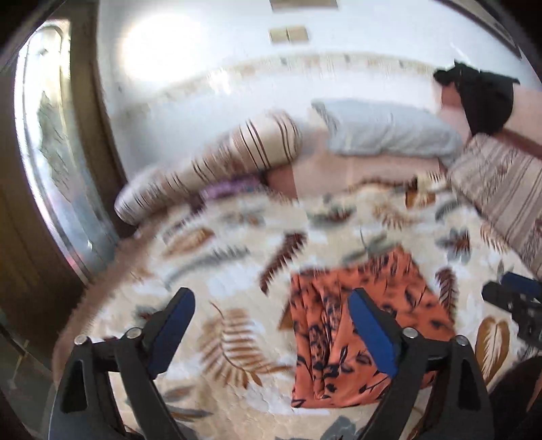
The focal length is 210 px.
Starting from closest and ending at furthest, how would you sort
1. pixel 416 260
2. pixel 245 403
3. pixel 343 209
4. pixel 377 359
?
pixel 377 359 → pixel 245 403 → pixel 416 260 → pixel 343 209

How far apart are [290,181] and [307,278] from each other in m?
0.46

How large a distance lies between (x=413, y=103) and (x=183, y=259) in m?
1.23

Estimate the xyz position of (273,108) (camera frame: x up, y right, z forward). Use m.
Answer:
(0.578, 0.018, 0.843)

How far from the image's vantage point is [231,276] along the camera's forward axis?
1.445 ft

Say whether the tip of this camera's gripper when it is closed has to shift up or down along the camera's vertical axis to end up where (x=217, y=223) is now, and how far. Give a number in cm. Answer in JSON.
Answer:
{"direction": "up", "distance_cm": 6.3}

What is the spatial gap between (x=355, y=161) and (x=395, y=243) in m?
0.36

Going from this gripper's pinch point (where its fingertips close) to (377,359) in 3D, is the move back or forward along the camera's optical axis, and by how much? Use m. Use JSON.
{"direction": "back", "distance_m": 0.060}

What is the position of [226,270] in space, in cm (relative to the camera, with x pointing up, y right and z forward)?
(-8.5, -9.9, 45.9)

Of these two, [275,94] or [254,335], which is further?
[275,94]

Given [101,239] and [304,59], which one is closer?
[304,59]

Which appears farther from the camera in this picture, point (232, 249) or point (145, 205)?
point (145, 205)

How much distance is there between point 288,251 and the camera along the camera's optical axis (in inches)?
19.04

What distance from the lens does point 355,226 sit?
1.712 feet

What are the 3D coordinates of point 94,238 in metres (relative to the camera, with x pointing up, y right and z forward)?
(-0.026, -0.878, 0.764)

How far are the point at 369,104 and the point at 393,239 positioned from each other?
2.010 feet

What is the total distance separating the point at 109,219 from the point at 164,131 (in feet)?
1.84

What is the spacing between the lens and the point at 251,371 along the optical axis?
25.5 cm

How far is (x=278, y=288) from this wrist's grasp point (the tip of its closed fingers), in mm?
275

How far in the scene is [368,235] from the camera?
0.48 m

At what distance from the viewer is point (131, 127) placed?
0.89 meters

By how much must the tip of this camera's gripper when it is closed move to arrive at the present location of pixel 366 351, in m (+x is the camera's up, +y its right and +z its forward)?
(-0.112, 0.119, 0.075)

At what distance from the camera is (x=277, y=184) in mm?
748

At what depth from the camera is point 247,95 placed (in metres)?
0.81

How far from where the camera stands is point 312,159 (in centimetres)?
69.3

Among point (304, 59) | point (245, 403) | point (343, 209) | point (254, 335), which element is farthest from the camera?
point (304, 59)

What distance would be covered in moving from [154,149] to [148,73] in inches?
18.20
